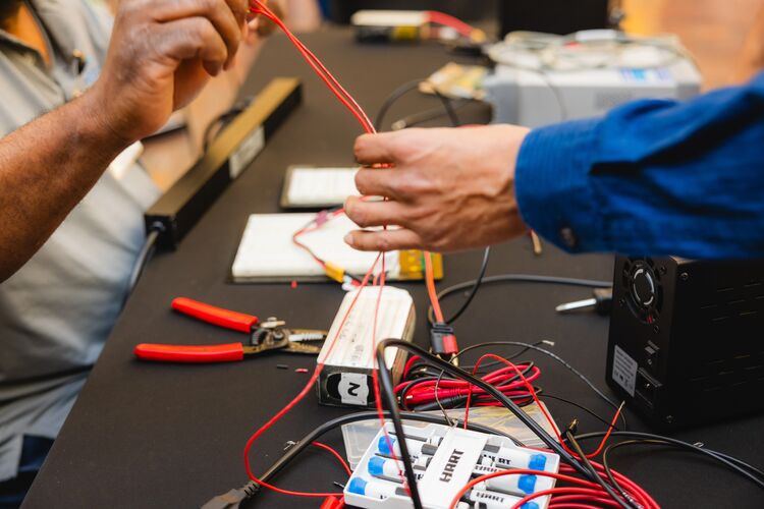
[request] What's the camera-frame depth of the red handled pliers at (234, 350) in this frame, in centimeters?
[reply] 120.4 cm
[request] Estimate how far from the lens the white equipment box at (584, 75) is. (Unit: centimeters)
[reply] 171.5 cm
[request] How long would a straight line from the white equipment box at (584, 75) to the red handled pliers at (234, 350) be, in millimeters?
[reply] 763 mm
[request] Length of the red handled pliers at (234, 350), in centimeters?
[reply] 19.7 cm
